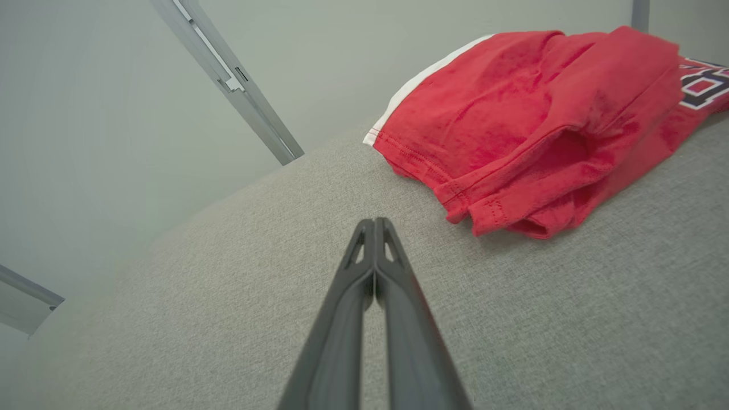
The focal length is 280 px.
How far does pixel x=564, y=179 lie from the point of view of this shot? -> The camera is 0.157 metres from pixel x=564, y=179.
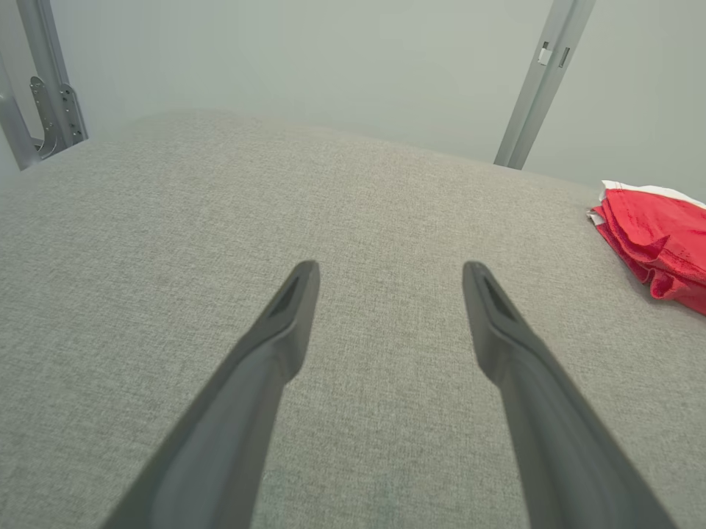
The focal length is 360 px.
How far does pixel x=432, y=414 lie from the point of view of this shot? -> The camera is 0.178 metres from pixel x=432, y=414.
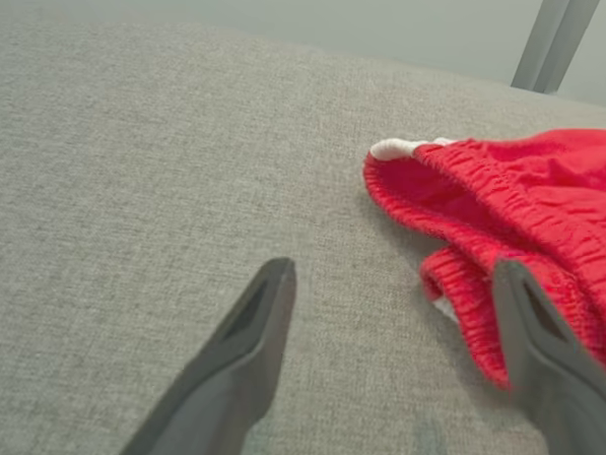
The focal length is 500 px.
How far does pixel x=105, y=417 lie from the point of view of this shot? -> The camera is 0.127 metres from pixel x=105, y=417.
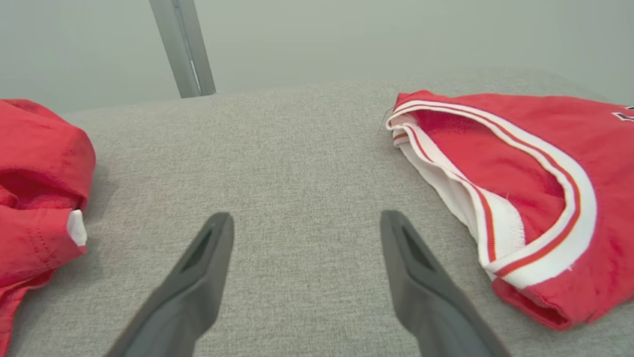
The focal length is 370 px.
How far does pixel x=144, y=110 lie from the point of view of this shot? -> The camera is 0.380 metres from pixel x=144, y=110.
